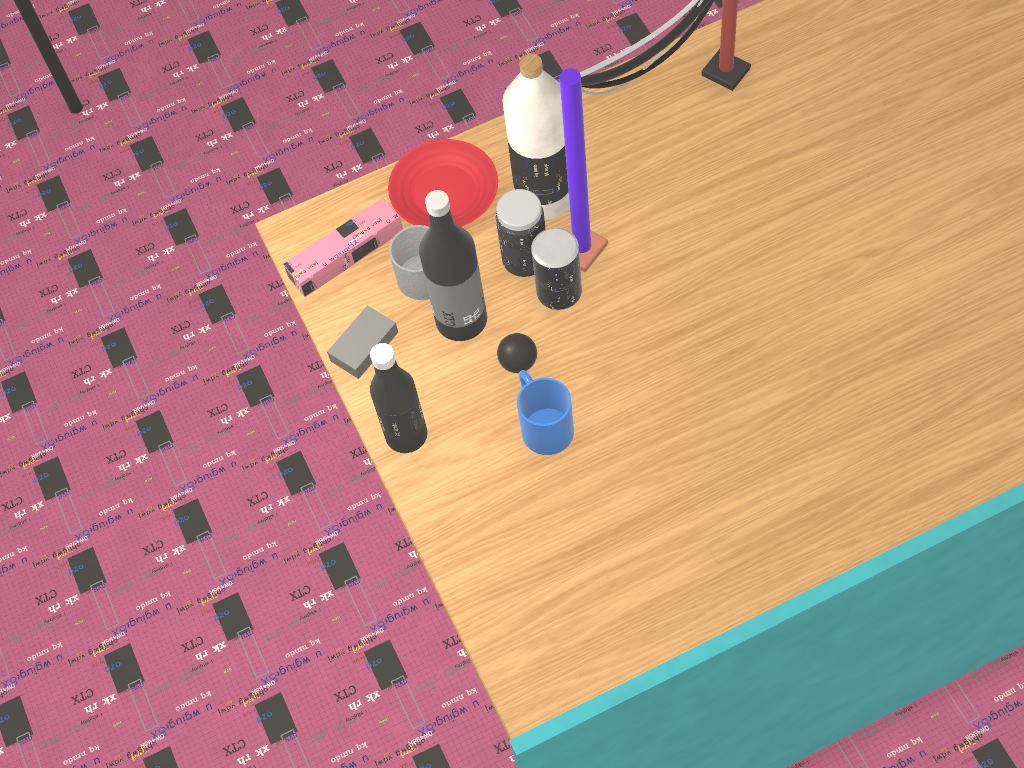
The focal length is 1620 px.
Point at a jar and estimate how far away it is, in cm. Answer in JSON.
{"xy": [519, 229], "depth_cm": 226.3}
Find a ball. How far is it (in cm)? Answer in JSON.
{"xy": [517, 352], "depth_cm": 225.4}
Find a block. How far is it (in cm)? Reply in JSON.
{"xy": [361, 341], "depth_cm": 231.2}
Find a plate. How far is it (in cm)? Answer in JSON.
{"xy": [447, 174], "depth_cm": 246.6}
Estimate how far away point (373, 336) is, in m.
2.314
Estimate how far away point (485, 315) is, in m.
2.326
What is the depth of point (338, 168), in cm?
329.0
